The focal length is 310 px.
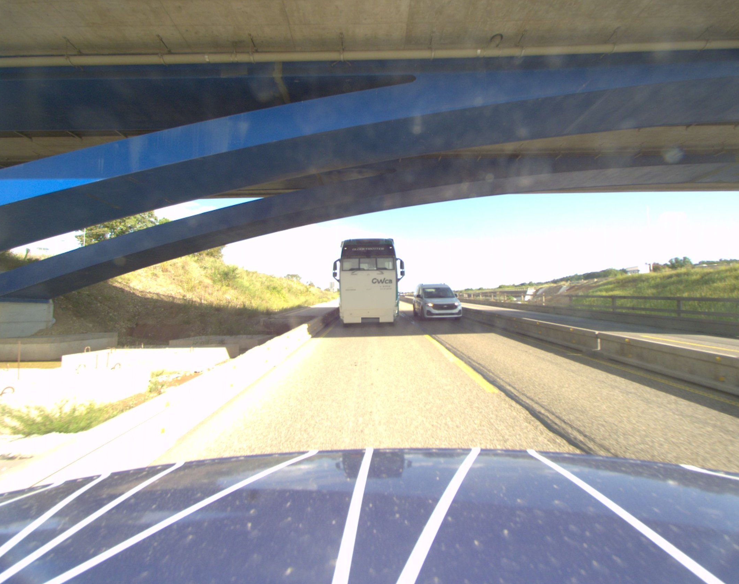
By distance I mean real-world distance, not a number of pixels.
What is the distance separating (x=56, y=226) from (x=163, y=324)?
1098 cm

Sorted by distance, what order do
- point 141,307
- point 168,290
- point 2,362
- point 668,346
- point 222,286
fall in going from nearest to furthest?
point 668,346
point 2,362
point 141,307
point 168,290
point 222,286

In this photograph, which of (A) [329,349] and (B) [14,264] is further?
(B) [14,264]

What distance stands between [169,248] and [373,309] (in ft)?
27.8

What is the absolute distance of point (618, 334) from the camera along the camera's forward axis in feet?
35.1

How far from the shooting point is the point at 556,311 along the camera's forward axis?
2045cm

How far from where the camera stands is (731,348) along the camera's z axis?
27.6ft

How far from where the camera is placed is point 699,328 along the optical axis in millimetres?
11384

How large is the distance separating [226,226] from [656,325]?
18.0m

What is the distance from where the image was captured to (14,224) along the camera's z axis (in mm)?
7738

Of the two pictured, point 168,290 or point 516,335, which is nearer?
point 516,335

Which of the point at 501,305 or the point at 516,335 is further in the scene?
the point at 501,305

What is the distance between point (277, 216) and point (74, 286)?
9.48m

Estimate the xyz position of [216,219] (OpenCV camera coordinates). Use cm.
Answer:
(-597, -282, 1223)

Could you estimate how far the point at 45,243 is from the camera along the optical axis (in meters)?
9.07

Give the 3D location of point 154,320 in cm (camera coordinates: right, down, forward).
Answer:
(-1252, 166, 1837)

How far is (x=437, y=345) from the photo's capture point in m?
9.24

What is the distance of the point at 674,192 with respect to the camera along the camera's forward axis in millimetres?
16765

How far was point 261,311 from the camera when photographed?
2204 cm

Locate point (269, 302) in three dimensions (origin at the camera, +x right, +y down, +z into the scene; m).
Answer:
(-9.43, 1.00, 29.66)

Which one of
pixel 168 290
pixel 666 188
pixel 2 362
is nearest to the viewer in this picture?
pixel 2 362

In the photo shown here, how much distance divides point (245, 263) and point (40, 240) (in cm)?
2798

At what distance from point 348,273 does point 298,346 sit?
243 inches
